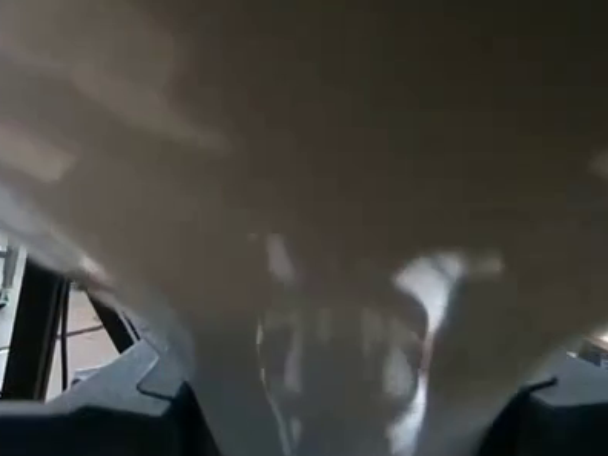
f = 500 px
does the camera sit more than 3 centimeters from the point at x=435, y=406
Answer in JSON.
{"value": true}
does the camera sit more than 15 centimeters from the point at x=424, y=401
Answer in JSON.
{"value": false}
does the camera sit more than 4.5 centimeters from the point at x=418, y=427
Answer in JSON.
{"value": true}
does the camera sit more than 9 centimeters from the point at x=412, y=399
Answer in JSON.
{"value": false}
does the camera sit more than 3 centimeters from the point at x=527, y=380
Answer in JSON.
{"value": true}
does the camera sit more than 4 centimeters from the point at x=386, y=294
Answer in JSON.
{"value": true}
